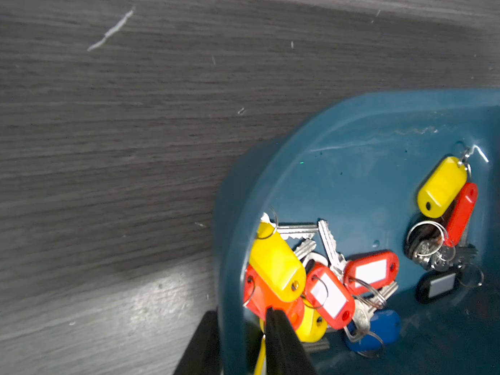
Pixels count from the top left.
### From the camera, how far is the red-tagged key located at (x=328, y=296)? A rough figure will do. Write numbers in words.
One hundred thirty-one millimetres

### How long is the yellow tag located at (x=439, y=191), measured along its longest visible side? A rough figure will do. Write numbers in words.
Thirty-nine millimetres

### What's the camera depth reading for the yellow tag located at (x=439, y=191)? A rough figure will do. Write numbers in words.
One hundred fifty-five millimetres

